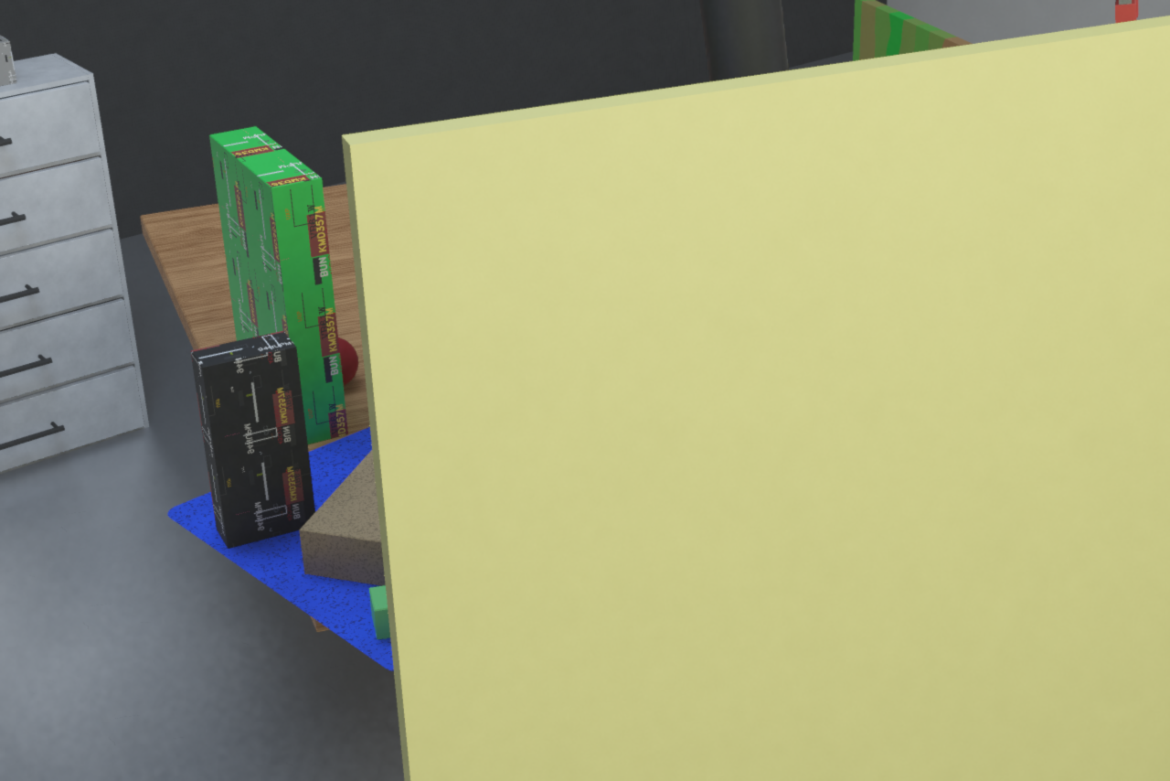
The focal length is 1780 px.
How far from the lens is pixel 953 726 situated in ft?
4.53

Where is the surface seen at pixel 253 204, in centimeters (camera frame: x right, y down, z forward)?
(-33.3, -18.7, 178.4)

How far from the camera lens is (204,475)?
10.701ft

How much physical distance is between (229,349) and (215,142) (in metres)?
0.34

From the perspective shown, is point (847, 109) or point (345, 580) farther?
point (345, 580)

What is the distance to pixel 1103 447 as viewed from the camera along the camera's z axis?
1.32 metres

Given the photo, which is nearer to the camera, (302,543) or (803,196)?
(803,196)

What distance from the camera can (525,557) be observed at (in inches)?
46.14

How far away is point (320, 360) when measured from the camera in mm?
1813

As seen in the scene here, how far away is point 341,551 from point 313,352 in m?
0.29

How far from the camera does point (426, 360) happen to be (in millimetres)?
1086

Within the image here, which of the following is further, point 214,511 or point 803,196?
point 214,511

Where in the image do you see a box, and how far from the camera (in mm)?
(254, 437), 1628 mm

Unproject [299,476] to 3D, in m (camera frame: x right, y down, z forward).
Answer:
(-0.268, 0.080, 1.664)

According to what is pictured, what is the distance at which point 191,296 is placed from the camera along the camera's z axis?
7.249 feet

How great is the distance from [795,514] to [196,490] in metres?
2.15

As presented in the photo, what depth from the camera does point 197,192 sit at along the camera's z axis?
14.563ft

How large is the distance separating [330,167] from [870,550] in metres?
3.54
